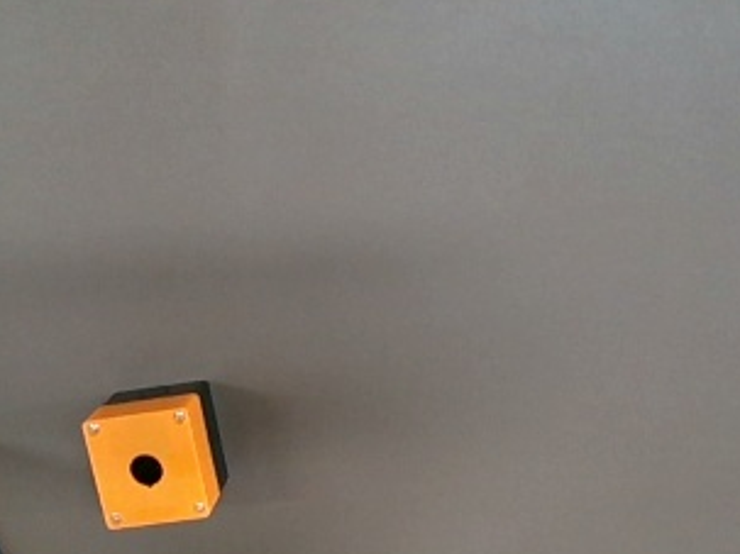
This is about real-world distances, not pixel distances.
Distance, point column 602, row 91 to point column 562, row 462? ~0.256 metres
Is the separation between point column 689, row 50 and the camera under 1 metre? yes
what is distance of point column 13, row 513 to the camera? ~0.699 metres
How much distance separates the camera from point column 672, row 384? ~0.646 metres
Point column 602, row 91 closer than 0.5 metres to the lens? no
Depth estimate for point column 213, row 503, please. ~0.629 metres
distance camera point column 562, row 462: ~0.662 metres
